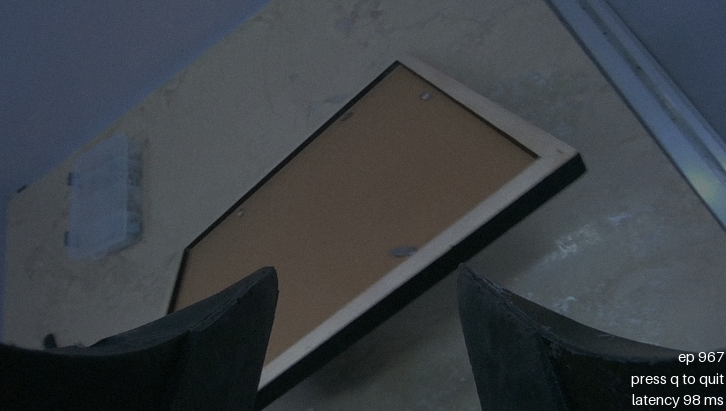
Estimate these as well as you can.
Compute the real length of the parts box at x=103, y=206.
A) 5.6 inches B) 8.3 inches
B
